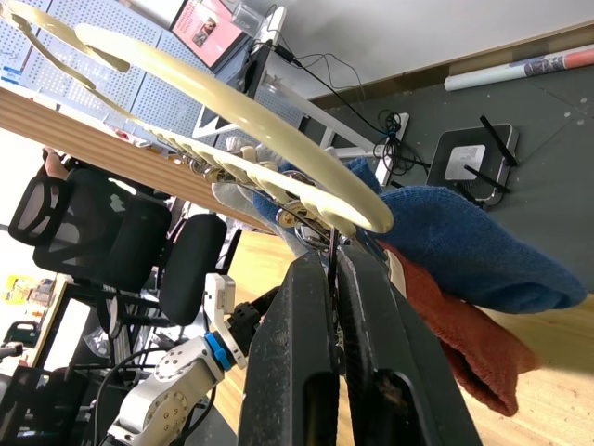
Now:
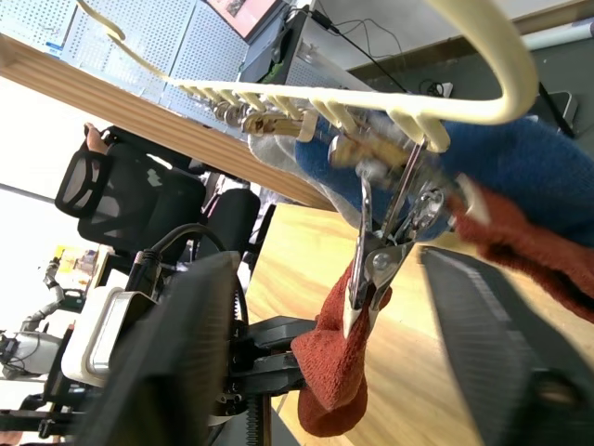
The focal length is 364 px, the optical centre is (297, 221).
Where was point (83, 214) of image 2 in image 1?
[40, 241]
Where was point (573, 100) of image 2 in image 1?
[514, 132]
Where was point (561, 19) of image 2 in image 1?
[500, 58]
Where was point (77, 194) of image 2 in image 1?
[34, 221]
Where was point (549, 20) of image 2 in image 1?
[491, 60]
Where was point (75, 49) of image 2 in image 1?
[35, 74]
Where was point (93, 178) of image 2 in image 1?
[51, 205]
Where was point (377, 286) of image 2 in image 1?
moved
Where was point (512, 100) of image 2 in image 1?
moved
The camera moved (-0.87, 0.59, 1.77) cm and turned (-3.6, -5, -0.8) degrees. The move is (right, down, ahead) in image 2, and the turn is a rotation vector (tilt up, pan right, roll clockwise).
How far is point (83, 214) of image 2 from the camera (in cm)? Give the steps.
In image 1: (40, 241)
Lens distortion: small
Corrected for the turn = (40, 241) rotated by (3.6, 5, 0.8) degrees = (85, 214)
Parallax in x = 85 − 83 = 2 px, too small to triangulate
Estimated depth ≈ 159.2 cm
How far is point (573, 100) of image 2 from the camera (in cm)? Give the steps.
In image 1: (514, 132)
Lens distortion: small
Corrected for the turn = (514, 132) rotated by (3.6, 5, 0.8) degrees = (566, 105)
Parallax in x = 566 − 573 = -7 px, too small to triangulate
Estimated depth ≈ 96.0 cm
